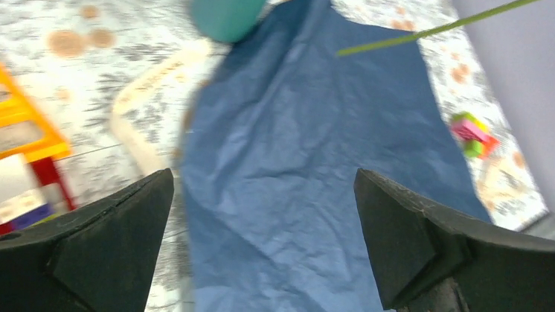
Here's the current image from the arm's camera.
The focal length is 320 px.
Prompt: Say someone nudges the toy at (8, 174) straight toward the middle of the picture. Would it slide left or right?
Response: right

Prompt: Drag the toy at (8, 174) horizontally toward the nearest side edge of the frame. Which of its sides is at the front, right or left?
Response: left

